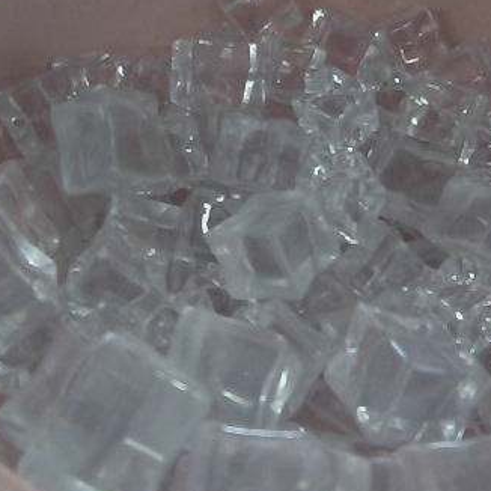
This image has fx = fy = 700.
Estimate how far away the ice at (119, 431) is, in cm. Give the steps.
True size ~ 2.4 cm
Edge pixels: (59, 397), (171, 462)
Apparent size = sqrt((171 - 59)**2 + (462 - 397)**2) = 129 px
Depth = focal length * true size / apparent size = 700 * 2.4 / 129 = 13.0 cm
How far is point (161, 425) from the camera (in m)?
0.13
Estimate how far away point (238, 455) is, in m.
0.12
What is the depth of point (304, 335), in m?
0.16
